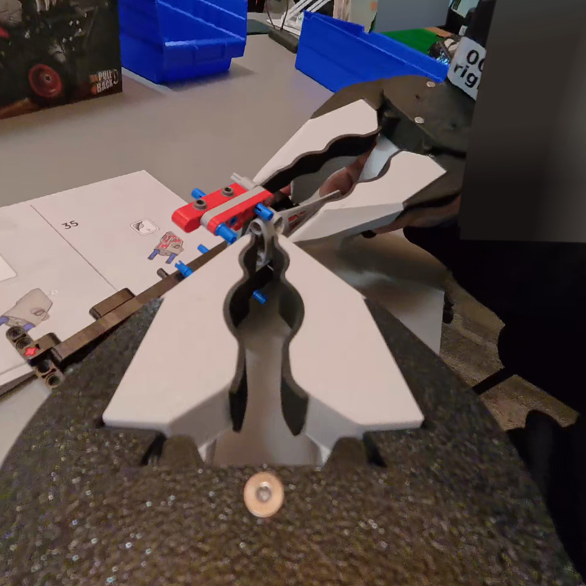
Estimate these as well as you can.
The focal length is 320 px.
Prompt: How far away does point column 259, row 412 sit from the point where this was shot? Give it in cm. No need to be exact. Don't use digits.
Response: Eighteen centimetres.

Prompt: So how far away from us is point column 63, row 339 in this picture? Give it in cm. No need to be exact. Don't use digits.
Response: Seventeen centimetres.

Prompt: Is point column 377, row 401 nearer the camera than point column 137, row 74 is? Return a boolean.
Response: True

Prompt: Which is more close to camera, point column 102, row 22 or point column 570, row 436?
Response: Point column 570, row 436.

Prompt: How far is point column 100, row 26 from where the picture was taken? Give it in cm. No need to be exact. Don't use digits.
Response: Thirty centimetres.

